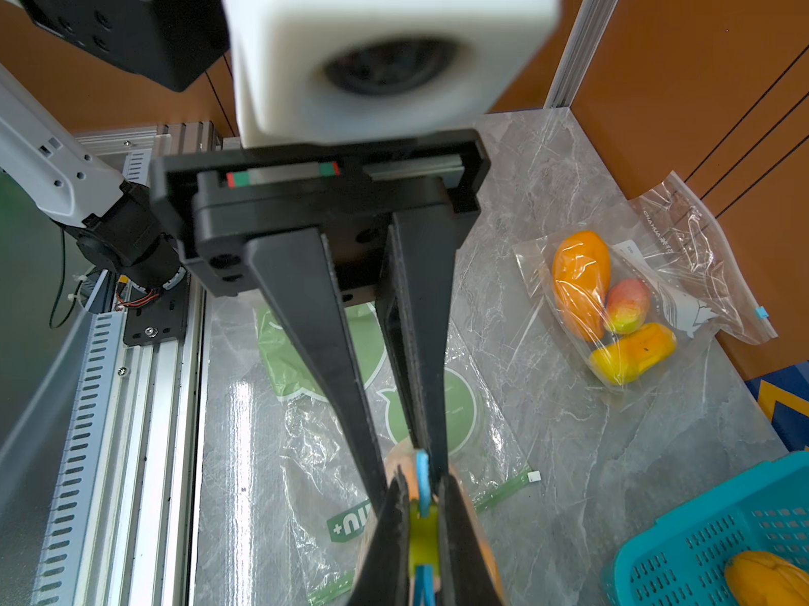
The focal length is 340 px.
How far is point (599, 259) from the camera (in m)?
0.472
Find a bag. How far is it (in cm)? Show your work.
Position in the image: (637, 278)
Edge pixels: (604, 209), (678, 369)
Apparent span = sqrt((678 - 604)**2 + (369 - 209)**2) = 176 px
True span ~ 27.0 cm
Depth = focal length * true span / apparent span = 340 * 27.0 / 176 = 52.2 cm
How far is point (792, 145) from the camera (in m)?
0.403
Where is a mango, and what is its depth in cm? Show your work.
Position in the image: (583, 261)
Edge pixels: (581, 231), (581, 338)
Apparent span = 338 - 231 = 107 px
True span ~ 14.7 cm
Depth = focal length * true span / apparent span = 340 * 14.7 / 107 = 46.7 cm
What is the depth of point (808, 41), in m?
0.374
